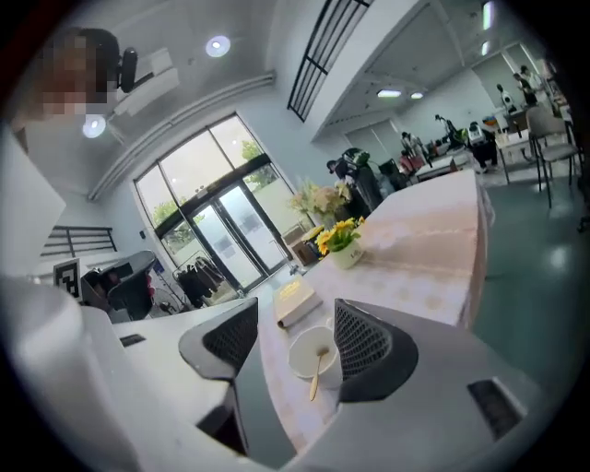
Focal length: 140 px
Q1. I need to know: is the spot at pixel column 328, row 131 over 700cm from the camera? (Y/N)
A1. N

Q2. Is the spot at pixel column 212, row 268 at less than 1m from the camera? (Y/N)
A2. N

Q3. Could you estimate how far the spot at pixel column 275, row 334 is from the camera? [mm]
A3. 383mm

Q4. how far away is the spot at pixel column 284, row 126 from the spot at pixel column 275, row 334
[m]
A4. 4.082m

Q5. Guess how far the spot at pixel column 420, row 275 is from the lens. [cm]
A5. 24.9cm

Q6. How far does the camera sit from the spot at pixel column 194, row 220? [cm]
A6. 287.7cm

